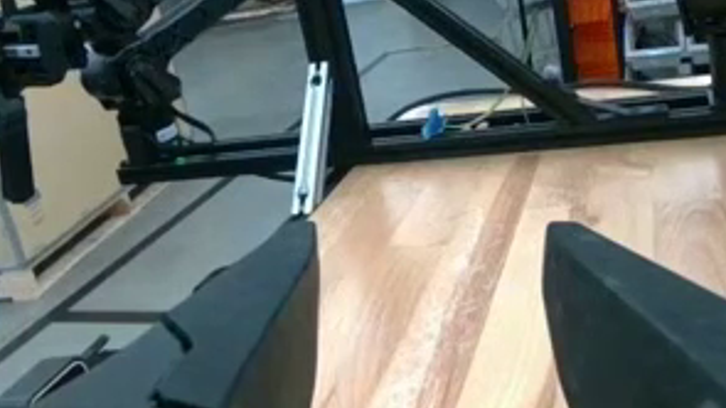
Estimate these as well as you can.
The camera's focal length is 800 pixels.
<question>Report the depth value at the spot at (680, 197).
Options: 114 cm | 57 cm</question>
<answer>57 cm</answer>
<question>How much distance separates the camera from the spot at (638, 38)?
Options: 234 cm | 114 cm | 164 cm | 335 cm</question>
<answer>234 cm</answer>
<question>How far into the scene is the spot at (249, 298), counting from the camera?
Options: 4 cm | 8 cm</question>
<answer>8 cm</answer>
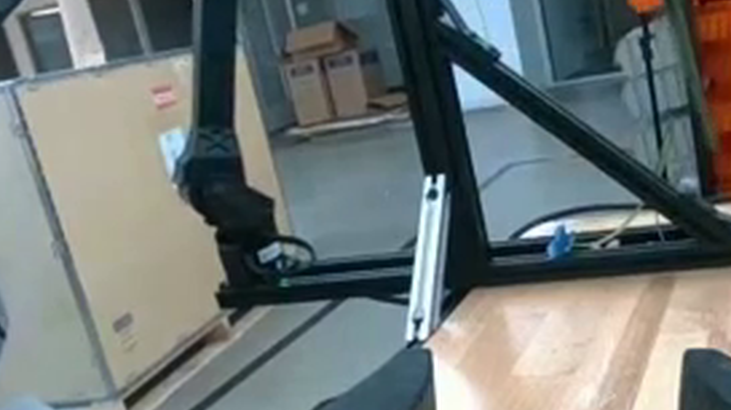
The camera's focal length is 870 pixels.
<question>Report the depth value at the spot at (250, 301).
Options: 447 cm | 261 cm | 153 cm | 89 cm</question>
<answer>89 cm</answer>
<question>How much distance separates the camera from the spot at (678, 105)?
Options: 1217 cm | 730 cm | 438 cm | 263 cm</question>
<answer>263 cm</answer>
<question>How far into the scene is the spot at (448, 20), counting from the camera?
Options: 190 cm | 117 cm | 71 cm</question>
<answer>71 cm</answer>
